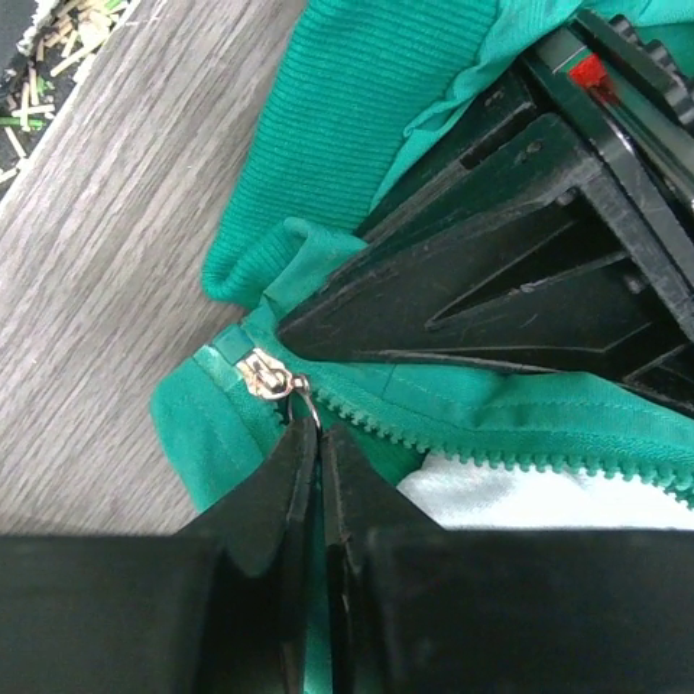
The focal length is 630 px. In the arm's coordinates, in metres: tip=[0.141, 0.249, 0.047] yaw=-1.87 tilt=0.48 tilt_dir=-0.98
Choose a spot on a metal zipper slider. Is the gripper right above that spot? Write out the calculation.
Metal zipper slider: pixel (273, 382)
Spot straight below the gripper: (276, 357)
Offset right in the picture ≈ -0.008 m
Offset up in the picture ≈ 0.008 m, ignoring height (the point only appears below the landing spot because of the viewpoint)
Picture right, in the arm's axes = (cos(yaw), sin(yaw)) = (cos(-1.87), sin(-1.87)) = (-0.295, -0.956)
Picture up, in the arm's axes = (-sin(yaw), cos(yaw)) = (0.956, -0.295)
Move = offset right · picture right + offset up · picture up = -0.008 · (-0.295, -0.956) + 0.008 · (0.956, -0.295) = (0.010, 0.005) m
Goal = tip + move = (0.141, 0.249) + (0.010, 0.005) = (0.151, 0.254) m
Length of the move = √(0.010² + 0.005²) = 0.011 m
Lined up (within 0.02 m)? 0.011 < 0.02, so yes
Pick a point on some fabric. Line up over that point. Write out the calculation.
Fabric: pixel (388, 65)
Spot straight below the gripper: (276, 357)
Offset right in the picture ≈ 0.024 m
Offset up in the picture ≈ 0.076 m
Picture right, in the arm's axes = (cos(yaw), sin(yaw)) = (cos(-1.87), sin(-1.87)) = (-0.295, -0.956)
Picture up, in the arm's axes = (-sin(yaw), cos(yaw)) = (0.956, -0.295)
Move = offset right · picture right + offset up · picture up = 0.024 · (-0.295, -0.956) + 0.076 · (0.956, -0.295) = (0.066, -0.045) m
Goal = tip + move = (0.141, 0.249) + (0.066, -0.045) = (0.207, 0.204) m
Length of the move = √(0.066² + (-0.045)²) = 0.080 m
Lined up to begin with (within 0.02 m)? 0.080 ≥ 0.02, so no
